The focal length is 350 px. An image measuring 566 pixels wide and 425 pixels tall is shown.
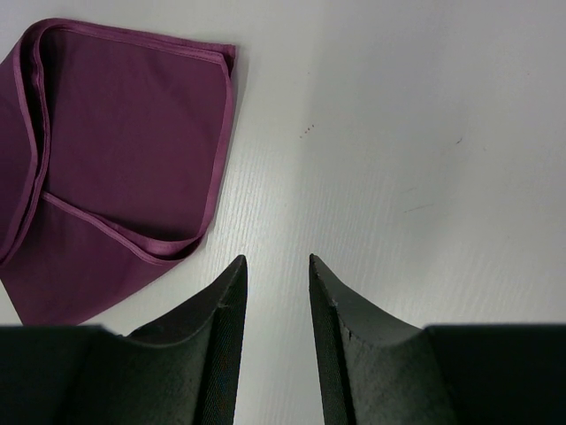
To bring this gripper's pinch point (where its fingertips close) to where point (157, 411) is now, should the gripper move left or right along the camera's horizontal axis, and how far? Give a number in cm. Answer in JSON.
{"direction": "left", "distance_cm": 1.6}

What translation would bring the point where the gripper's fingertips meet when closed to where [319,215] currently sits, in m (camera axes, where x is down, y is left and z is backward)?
(-0.019, -0.031, -0.116)

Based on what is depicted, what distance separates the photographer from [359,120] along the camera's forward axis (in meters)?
0.247

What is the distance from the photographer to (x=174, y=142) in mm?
289

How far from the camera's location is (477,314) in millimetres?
243

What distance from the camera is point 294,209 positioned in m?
0.270

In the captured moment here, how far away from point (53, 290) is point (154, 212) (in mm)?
155

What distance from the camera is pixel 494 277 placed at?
0.236 m

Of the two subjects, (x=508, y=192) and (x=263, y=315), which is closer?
(x=508, y=192)

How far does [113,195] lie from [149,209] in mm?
41

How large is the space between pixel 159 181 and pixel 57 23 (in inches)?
6.71

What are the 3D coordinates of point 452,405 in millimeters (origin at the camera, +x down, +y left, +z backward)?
(18, -16, -32)

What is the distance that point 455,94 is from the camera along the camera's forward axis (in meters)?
0.228

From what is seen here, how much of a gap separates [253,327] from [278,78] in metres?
0.203

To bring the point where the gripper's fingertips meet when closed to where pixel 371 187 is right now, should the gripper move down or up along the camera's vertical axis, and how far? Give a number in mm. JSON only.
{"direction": "up", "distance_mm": 40}

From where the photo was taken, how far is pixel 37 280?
356mm

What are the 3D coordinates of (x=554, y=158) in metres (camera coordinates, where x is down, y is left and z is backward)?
(-0.035, -0.173, -0.217)

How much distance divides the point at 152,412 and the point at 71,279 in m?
0.355

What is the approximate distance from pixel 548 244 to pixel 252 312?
22.1 cm

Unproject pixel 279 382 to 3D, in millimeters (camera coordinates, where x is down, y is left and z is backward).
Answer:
(145, 1, -296)

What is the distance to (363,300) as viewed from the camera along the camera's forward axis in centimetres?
9.5

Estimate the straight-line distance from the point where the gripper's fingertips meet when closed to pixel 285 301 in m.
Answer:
0.144

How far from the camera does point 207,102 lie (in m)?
0.275

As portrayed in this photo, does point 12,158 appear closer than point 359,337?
No

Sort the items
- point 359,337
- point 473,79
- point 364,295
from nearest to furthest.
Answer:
1. point 359,337
2. point 473,79
3. point 364,295

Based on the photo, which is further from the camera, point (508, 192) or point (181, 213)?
point (181, 213)

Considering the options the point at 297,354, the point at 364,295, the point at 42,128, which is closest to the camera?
the point at 364,295
